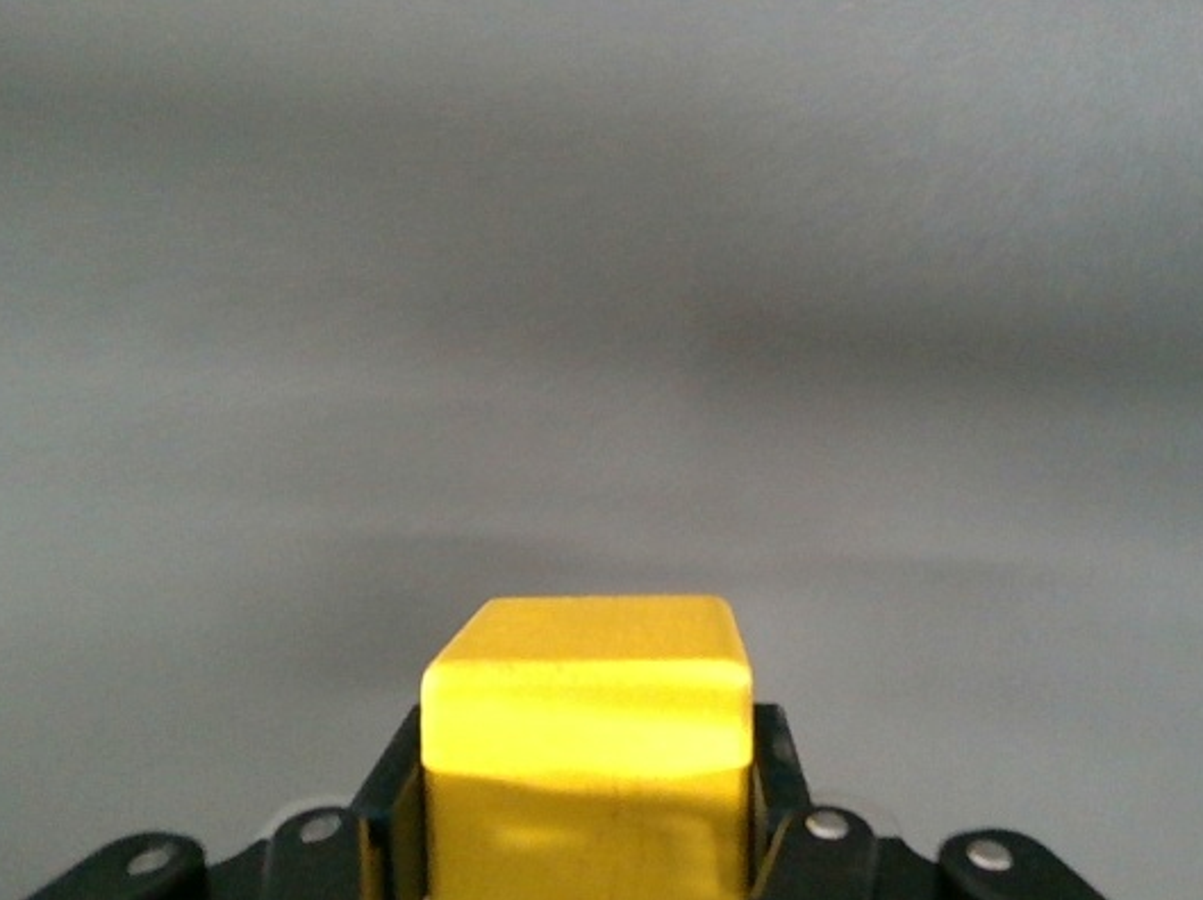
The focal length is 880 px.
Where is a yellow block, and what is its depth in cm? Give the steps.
Location: (587, 721)
Edge pixels: (428, 788), (747, 788)
Apparent span = 747 - 428 = 319 px
Actual span ≈ 4.7 cm
Depth = focal length × actual span / apparent span = 880 × 4.7 / 319 = 13.0 cm
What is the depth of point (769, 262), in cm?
30.8
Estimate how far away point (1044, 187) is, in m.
0.303
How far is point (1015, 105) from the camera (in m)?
0.300
